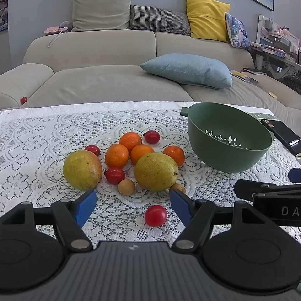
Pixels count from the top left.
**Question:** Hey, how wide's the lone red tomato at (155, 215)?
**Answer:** 0.032 metres

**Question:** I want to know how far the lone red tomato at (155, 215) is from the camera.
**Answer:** 0.228 metres

